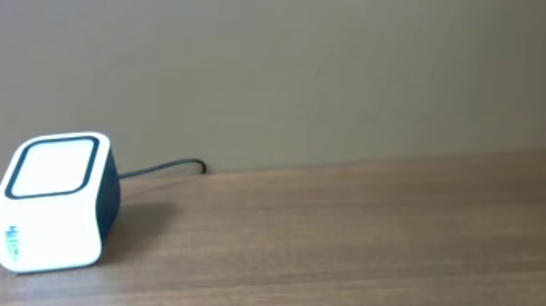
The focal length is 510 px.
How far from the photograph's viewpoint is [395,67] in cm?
58.0

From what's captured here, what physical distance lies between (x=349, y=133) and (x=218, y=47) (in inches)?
7.10

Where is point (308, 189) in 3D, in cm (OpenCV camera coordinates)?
(4.2, 4.2, 57.3)

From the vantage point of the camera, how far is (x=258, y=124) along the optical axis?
2.034ft

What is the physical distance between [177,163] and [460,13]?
0.377 metres

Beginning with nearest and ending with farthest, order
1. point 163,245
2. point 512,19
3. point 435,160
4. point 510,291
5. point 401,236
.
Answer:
point 510,291
point 401,236
point 163,245
point 512,19
point 435,160

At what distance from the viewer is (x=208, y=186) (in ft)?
2.002

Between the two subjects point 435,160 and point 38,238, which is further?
point 435,160

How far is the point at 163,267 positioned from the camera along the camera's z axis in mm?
463

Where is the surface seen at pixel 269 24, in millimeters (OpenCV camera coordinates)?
(-1, -140, 571)

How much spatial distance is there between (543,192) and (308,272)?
274 mm

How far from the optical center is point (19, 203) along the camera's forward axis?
470mm

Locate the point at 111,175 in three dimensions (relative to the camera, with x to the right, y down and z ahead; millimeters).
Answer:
(-155, 23, 528)

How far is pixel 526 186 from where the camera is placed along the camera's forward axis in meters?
0.522

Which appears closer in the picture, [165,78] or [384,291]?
[384,291]

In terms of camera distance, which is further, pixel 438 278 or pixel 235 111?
pixel 235 111

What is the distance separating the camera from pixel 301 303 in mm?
391

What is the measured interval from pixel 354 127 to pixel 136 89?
0.254 meters

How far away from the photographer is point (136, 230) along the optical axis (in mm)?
534

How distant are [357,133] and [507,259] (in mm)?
258

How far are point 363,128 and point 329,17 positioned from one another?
0.448ft

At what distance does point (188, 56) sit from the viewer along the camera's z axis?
0.593m

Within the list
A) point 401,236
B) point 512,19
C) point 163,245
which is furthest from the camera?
point 512,19
